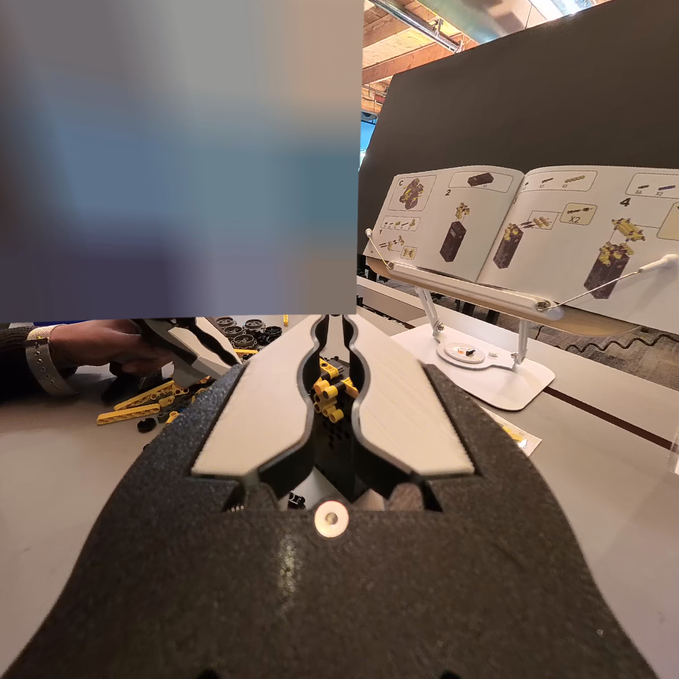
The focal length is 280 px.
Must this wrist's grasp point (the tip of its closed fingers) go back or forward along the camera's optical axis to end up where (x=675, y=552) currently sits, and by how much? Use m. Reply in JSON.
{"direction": "forward", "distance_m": 0.062}

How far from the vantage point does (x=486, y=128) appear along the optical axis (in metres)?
0.341

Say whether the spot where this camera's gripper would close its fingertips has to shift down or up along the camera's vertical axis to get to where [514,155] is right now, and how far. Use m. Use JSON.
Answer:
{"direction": "up", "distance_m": 0.191}

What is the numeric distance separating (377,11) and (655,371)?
5856 millimetres

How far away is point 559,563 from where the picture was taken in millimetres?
50

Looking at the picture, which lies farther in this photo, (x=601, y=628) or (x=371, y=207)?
(x=371, y=207)

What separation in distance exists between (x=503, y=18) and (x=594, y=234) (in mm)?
4615

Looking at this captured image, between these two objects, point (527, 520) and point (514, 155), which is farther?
point (514, 155)

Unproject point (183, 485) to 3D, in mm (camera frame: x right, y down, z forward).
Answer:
(-34, 31, 61)

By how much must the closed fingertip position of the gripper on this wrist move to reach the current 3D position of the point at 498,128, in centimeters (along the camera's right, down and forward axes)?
(18.5, -23.1, 17.9)

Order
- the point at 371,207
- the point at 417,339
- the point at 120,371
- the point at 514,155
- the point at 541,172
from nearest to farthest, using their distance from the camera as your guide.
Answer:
the point at 541,172
the point at 514,155
the point at 120,371
the point at 371,207
the point at 417,339

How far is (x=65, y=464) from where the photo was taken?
0.251 m

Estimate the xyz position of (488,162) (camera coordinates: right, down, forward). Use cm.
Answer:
(17.6, -20.8, 33.6)

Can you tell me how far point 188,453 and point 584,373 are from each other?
560 mm

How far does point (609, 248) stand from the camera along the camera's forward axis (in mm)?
257

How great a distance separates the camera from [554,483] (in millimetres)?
262

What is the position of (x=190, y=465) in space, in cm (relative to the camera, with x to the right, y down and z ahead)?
(-3.4, 2.9, 6.5)

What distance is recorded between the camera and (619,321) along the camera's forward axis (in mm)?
255

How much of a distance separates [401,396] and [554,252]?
29.4cm

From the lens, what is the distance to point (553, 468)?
27.8cm

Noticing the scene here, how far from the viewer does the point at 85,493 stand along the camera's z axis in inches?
9.02

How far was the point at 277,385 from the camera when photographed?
87 millimetres

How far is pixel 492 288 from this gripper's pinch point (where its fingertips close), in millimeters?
243

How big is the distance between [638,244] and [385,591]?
34.3cm

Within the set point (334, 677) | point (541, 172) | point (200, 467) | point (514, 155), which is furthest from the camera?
point (514, 155)

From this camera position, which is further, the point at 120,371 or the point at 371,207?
the point at 371,207

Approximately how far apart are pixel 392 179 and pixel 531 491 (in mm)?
467
